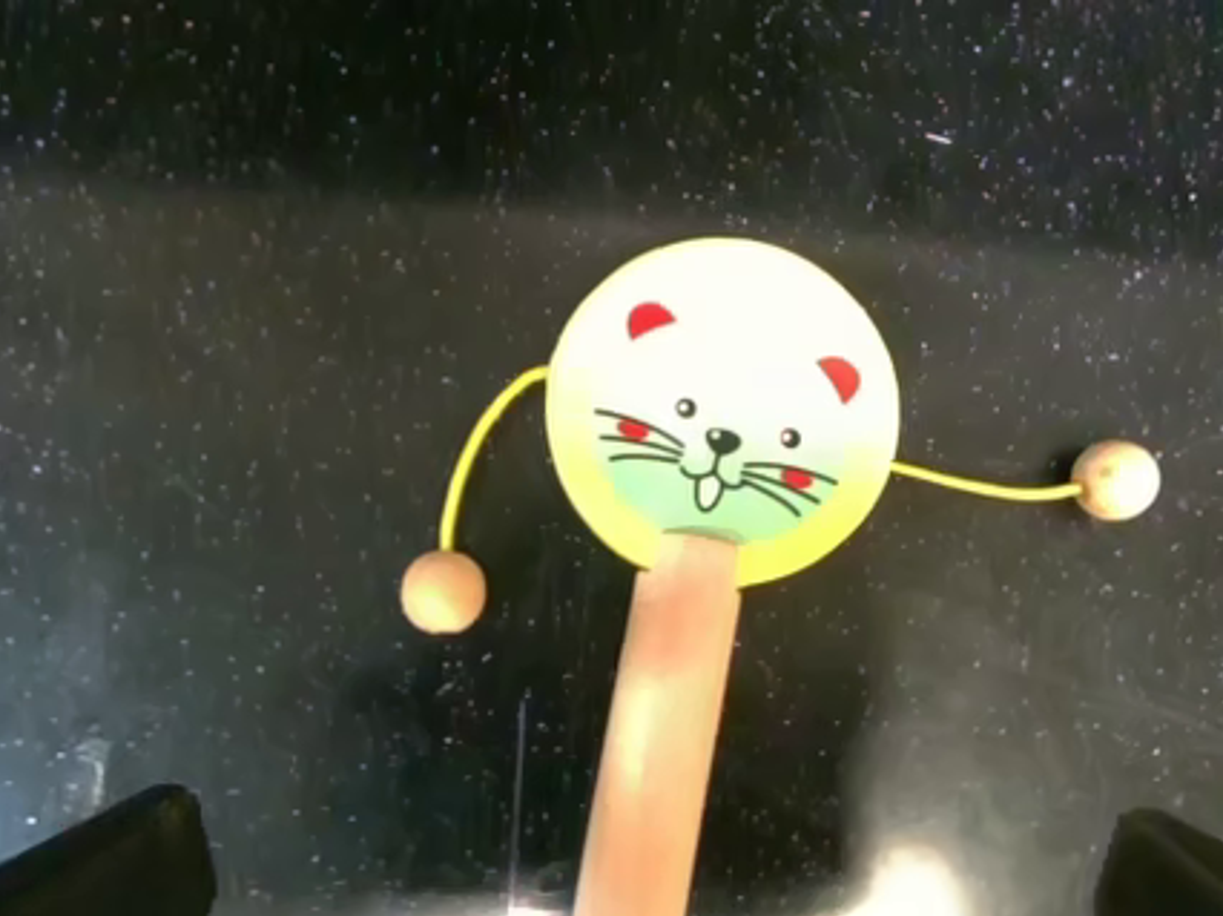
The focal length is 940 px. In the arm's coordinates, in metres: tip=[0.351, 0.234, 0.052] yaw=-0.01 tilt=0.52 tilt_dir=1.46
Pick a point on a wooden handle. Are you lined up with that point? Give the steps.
Wooden handle: at (681, 615)
Spot straight below the gripper: (648, 763)
Offset right in the image ≈ 0.004 m
Offset up in the image ≈ 0.019 m
Image right, in the arm's axes = (cos(yaw), sin(yaw)) = (cos(-0.01), sin(-0.01)) = (1.000, -0.010)
Image up, in the arm's axes = (-sin(yaw), cos(yaw)) = (0.010, 1.000)
Move = offset right × image right + offset up × image up = 0.004 × (1.000, -0.010) + 0.019 × (0.010, 1.000) = (0.004, 0.019) m
Target = tip + move = (0.351, 0.234) + (0.004, 0.019) = (0.355, 0.253) m
Length of the move = √(0.004² + 0.019²) = 0.019 m
Lined up (within 0.02 m)? 0.019 < 0.02, so yes
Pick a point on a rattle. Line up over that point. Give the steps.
Rattle: at (722, 374)
Spot straight below the gripper: (648, 763)
Offset right in the image ≈ 0.009 m
Offset up in the image ≈ 0.052 m
Image right, in the arm's axes = (cos(yaw), sin(yaw)) = (cos(-0.01), sin(-0.01)) = (1.000, -0.010)
Image up, in the arm's axes = (-sin(yaw), cos(yaw)) = (0.010, 1.000)
Move = offset right × image right + offset up × image up = 0.009 × (1.000, -0.010) + 0.052 × (0.010, 1.000) = (0.010, 0.052) m
Target = tip + move = (0.351, 0.234) + (0.010, 0.052) = (0.361, 0.286) m
Length of the move = √(0.010² + 0.052²) = 0.053 m
Lined up to begin with (within 0.02 m)? 0.053 ≥ 0.02, so no
